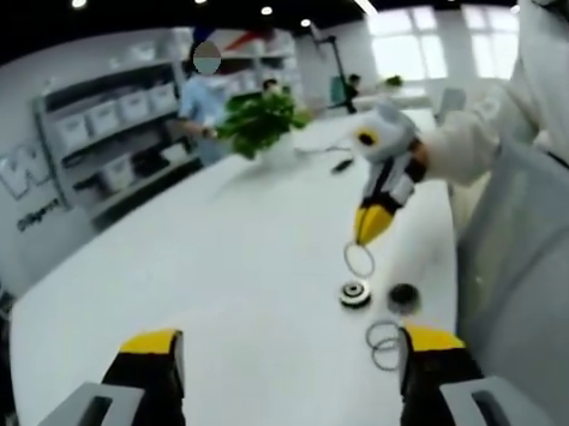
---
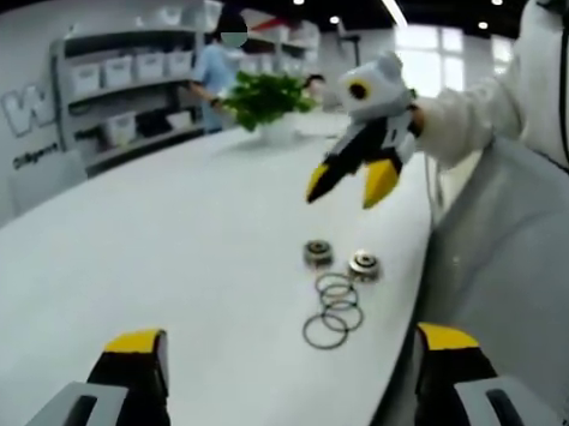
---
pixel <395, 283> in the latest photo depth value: 28cm
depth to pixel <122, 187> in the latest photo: 69cm
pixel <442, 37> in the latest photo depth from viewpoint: 327cm
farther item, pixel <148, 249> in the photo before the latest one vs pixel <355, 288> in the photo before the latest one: pixel <148, 249> in the photo before the latest one
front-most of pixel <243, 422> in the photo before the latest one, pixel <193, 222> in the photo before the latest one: pixel <243, 422> in the photo before the latest one
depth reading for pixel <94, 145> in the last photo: 205cm
